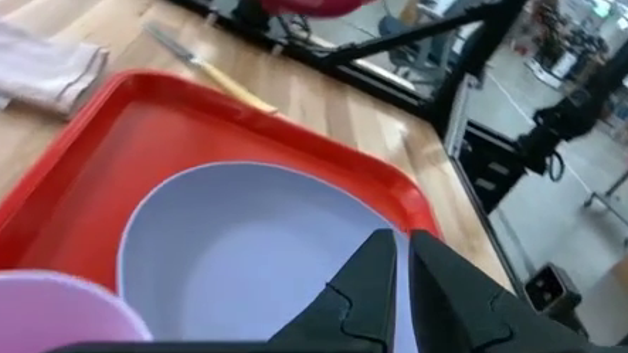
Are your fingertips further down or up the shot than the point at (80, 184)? down
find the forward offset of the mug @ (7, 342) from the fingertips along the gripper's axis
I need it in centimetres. 4.3 centimetres
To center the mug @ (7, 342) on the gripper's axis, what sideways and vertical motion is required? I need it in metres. left: 0.145 metres and down: 0.063 metres
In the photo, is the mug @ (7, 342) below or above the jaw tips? below
